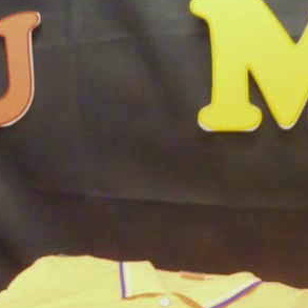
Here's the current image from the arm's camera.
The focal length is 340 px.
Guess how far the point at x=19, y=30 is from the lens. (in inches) The point at x=19, y=30 sits about 26.6 inches away.
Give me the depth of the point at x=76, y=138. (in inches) Roughly 27.8 inches.
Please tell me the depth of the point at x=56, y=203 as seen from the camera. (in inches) 29.9 inches.
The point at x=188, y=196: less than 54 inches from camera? yes
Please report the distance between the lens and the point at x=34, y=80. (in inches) About 27.4 inches.
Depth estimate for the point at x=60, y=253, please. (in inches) Maybe 31.0 inches.
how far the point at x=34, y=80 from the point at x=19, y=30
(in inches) Best guess: 5.7 inches.
